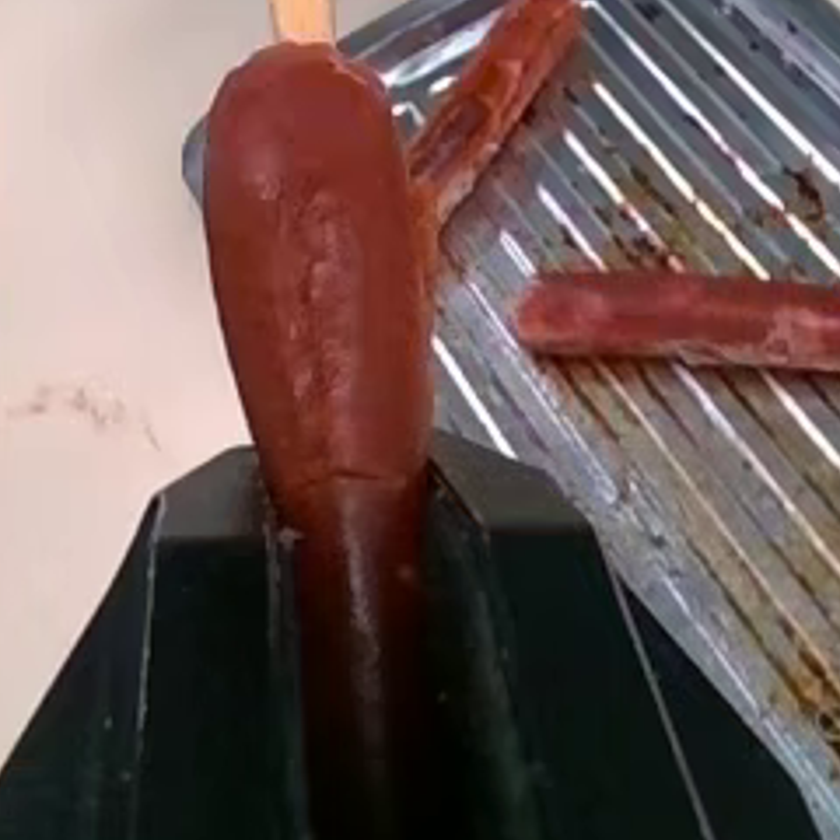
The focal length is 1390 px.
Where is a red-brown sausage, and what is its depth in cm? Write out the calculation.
Position in the image: (638, 313)
Endpoints: (768, 366), (775, 282)
Size in the image = √((775 - 768)² + (366 - 282)²) = 84 px
True size ≈ 1.5 cm
Distance = focal length × true size / size in the image = 1390 × 1.5 / 84 = 24.8 cm
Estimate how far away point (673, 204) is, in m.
0.282
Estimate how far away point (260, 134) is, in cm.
8.8
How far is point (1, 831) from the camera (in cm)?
6.5
